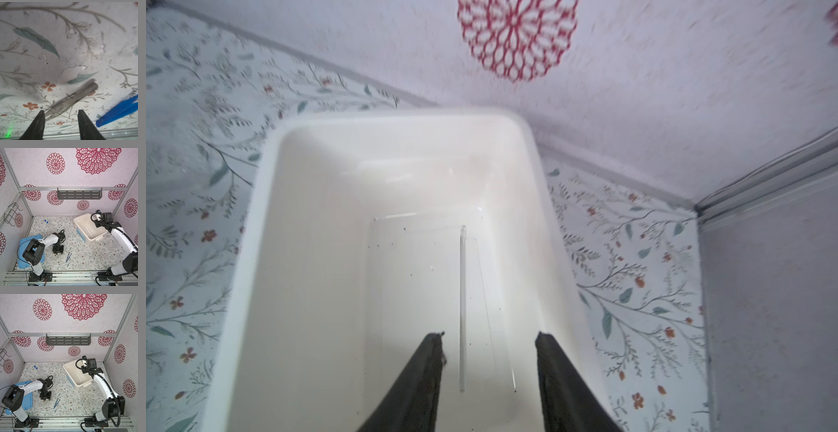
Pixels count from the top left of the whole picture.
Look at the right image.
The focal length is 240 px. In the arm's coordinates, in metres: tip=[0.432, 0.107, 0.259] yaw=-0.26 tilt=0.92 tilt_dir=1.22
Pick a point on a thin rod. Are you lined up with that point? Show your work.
Thin rod: at (462, 299)
Where the gripper would land if it went straight down: (464, 339)
Offset right in the picture ≈ -0.004 m
Offset up in the picture ≈ 0.047 m
Picture right, in the arm's axes = (cos(yaw), sin(yaw)) = (cos(-0.26), sin(-0.26)) = (0.966, -0.257)
Picture up, in the arm's axes = (-sin(yaw), cos(yaw)) = (0.257, 0.966)
Move = offset right · picture right + offset up · picture up = -0.004 · (0.966, -0.257) + 0.047 · (0.257, 0.966) = (0.008, 0.046) m
New position = tip + move = (0.432, 0.107) + (0.008, 0.046) = (0.440, 0.153) m
Distance to move = √(0.008² + 0.046²) = 0.047 m
Lined up (within 0.02 m)? 0.047 ≥ 0.02, so no
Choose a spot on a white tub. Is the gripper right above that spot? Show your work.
White tub: at (258, 209)
Where the gripper would land if it went straight down: (464, 339)
Offset right in the picture ≈ -0.161 m
Offset up in the picture ≈ 0.082 m
Picture right, in the arm's axes = (cos(yaw), sin(yaw)) = (cos(-0.26), sin(-0.26)) = (0.966, -0.257)
Picture up, in the arm's axes = (-sin(yaw), cos(yaw)) = (0.257, 0.966)
Move = offset right · picture right + offset up · picture up = -0.161 · (0.966, -0.257) + 0.082 · (0.257, 0.966) = (-0.134, 0.121) m
New position = tip + move = (0.432, 0.107) + (-0.134, 0.121) = (0.298, 0.228) m
Distance to move = √((-0.134)² + 0.121²) = 0.181 m
Lined up (within 0.02 m)? 0.181 ≥ 0.02, so no
